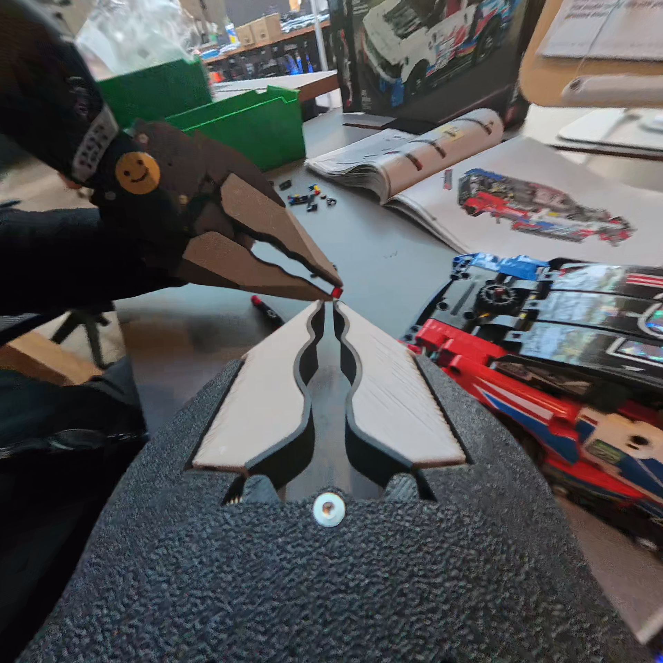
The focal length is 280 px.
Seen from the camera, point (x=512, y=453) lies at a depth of 6.6 cm.
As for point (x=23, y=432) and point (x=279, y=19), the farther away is point (x=279, y=19).
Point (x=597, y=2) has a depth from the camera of 29.7 cm.
